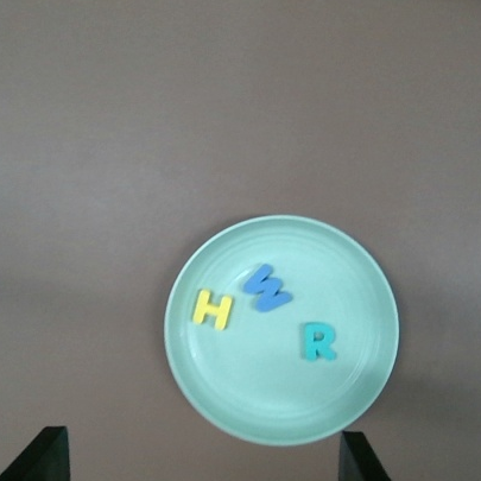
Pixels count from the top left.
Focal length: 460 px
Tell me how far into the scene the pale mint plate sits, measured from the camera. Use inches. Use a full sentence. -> The pale mint plate lies at roughly 17 inches from the camera.
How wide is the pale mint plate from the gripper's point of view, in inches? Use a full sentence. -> For the pale mint plate, the width is 8 inches.
